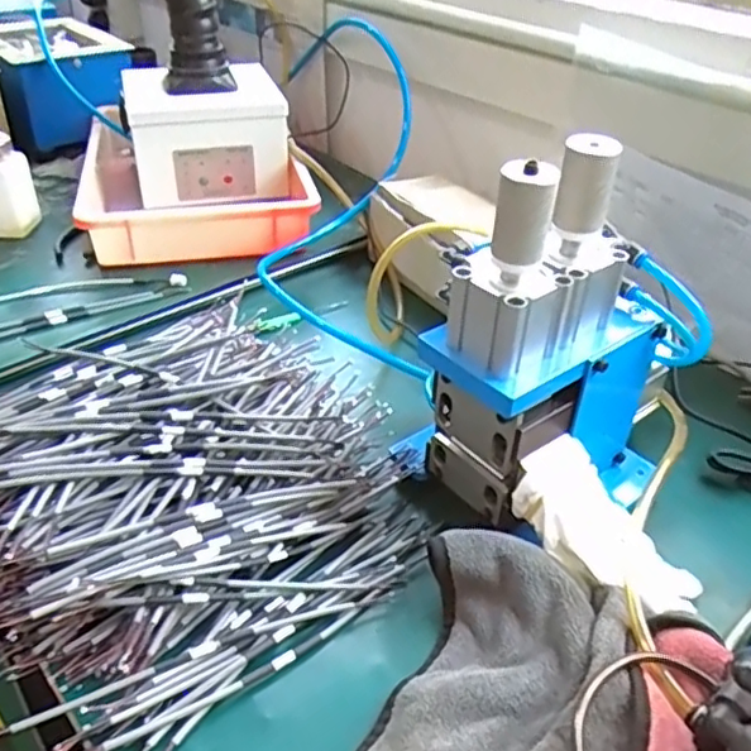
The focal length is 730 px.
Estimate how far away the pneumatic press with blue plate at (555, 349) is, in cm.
48.7
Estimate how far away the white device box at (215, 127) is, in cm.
88.7
